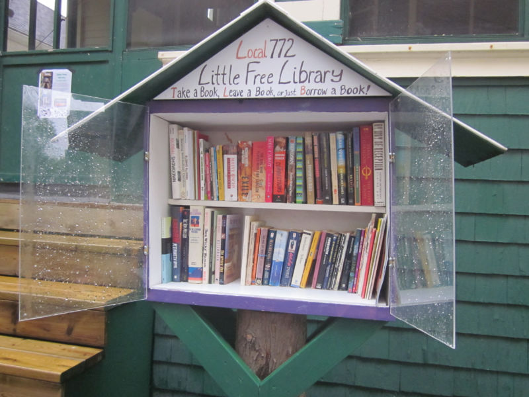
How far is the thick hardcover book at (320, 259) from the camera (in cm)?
162.8
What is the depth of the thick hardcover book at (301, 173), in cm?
165.9
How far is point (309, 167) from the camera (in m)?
1.657
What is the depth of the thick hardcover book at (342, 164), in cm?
162.1
